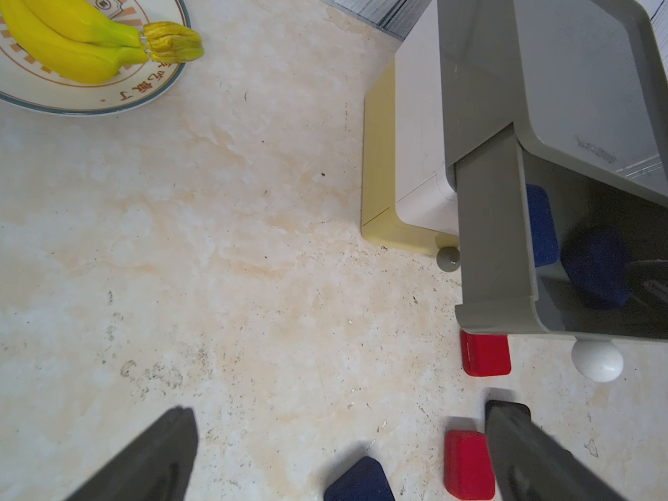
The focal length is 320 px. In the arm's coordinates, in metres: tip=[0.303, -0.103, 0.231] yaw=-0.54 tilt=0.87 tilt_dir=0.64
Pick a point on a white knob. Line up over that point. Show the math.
White knob: at (595, 355)
Spot straight below the gripper: (231, 370)
Offset right in the picture ~ 0.211 m
Offset up in the picture ~ 0.014 m
Picture right, in the arm's axes = (cos(yaw), sin(yaw)) = (cos(-0.54), sin(-0.54)) = (0.858, -0.514)
Picture up, in the arm's axes = (-sin(yaw), cos(yaw)) = (0.514, 0.858)
Move = offset right * picture right + offset up * picture up = 0.211 * (0.858, -0.514) + 0.014 * (0.514, 0.858) = (0.188, -0.096) m
Goal = tip + move = (0.303, -0.103) + (0.188, -0.096) = (0.491, -0.199) m
Length of the move = sqrt(0.188**2 + (-0.096)**2) = 0.211 m
Lined up already (within 0.02 m)? 0.211 >= 0.02, so no
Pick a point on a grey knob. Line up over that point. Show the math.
Grey knob: at (449, 254)
Spot straight below the gripper: (231, 370)
Offset right in the picture ~ 0.220 m
Offset up in the picture ~ 0.112 m
Picture right, in the arm's axes = (cos(yaw), sin(yaw)) = (cos(-0.54), sin(-0.54)) = (0.858, -0.514)
Picture up, in the arm's axes = (-sin(yaw), cos(yaw)) = (0.514, 0.858)
Move = offset right * picture right + offset up * picture up = 0.220 * (0.858, -0.514) + 0.112 * (0.514, 0.858) = (0.246, -0.017) m
Goal = tip + move = (0.303, -0.103) + (0.246, -0.017) = (0.549, -0.120) m
Length of the move = sqrt(0.246**2 + (-0.017)**2) = 0.247 m
Lined up already (within 0.02 m)? 0.247 >= 0.02, so no
